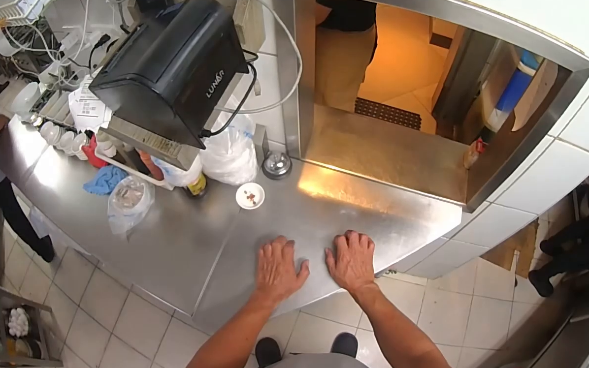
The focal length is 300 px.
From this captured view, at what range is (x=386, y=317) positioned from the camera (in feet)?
1.767

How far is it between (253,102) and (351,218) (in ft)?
1.209

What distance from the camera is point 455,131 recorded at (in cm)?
182.7

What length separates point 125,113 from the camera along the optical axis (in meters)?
0.415

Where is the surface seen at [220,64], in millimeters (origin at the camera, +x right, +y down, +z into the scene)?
(-93, -144, 343)

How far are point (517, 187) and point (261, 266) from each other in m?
0.650

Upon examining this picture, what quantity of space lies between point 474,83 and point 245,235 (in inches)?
63.67

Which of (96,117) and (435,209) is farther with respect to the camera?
(435,209)

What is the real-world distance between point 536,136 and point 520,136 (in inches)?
1.65

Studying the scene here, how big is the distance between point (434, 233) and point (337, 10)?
2.733 feet

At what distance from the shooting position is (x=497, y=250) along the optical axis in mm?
1480

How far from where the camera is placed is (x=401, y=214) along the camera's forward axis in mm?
749

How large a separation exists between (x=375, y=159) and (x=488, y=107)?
1.014 meters

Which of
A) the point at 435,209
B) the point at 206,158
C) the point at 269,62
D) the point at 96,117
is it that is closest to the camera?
the point at 96,117

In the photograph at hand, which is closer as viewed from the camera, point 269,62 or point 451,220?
point 269,62

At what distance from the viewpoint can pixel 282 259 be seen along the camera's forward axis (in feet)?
2.110

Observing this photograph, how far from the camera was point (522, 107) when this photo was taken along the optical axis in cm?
49.7

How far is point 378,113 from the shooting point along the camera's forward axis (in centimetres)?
196.7

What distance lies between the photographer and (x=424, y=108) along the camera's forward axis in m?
1.971

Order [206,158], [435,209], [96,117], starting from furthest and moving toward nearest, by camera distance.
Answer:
[435,209] > [206,158] > [96,117]

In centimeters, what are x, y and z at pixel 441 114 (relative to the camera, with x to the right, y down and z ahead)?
(103.4, -46.6, 191.4)

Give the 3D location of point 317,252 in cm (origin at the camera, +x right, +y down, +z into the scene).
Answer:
(5.4, 16.4, 71.3)

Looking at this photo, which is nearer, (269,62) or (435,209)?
(269,62)
